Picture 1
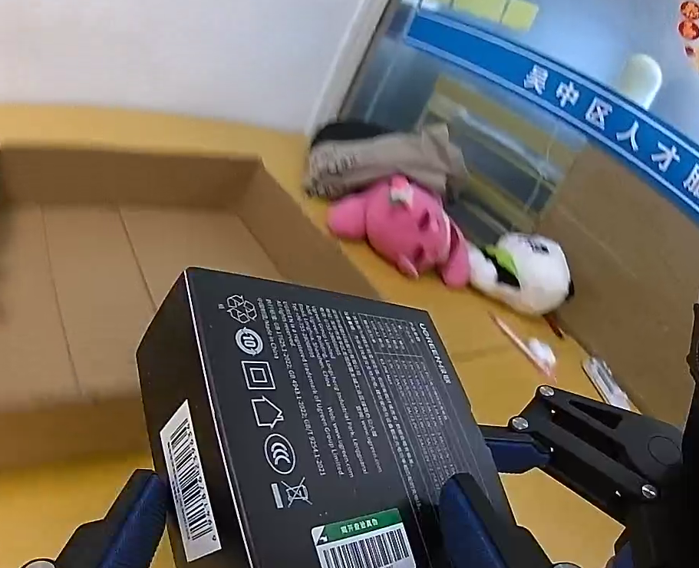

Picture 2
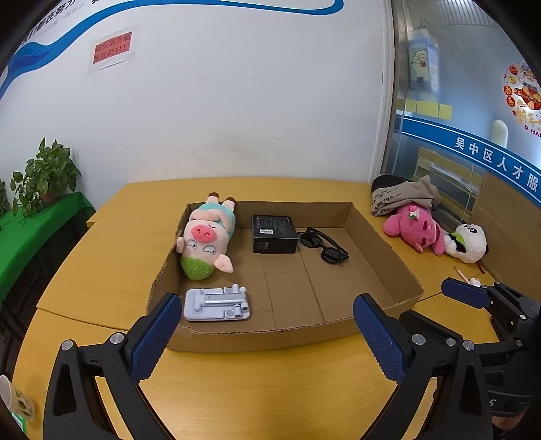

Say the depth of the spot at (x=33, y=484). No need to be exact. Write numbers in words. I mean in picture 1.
Twenty-two centimetres

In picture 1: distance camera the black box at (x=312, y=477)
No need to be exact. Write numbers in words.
Ten centimetres

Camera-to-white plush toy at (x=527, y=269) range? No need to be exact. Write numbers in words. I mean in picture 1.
Seventy-three centimetres

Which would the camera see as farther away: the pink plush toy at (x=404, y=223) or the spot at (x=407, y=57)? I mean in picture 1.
The spot at (x=407, y=57)

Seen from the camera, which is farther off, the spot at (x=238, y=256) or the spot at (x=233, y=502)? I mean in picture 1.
The spot at (x=238, y=256)

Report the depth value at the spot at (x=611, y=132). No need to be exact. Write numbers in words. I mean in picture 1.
Seventy-seven centimetres

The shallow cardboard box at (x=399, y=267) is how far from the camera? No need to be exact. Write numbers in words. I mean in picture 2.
Thirty-five centimetres

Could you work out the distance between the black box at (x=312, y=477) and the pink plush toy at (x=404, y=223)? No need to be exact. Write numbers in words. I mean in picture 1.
Fifty-eight centimetres

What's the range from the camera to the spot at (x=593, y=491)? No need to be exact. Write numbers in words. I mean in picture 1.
Fifteen centimetres

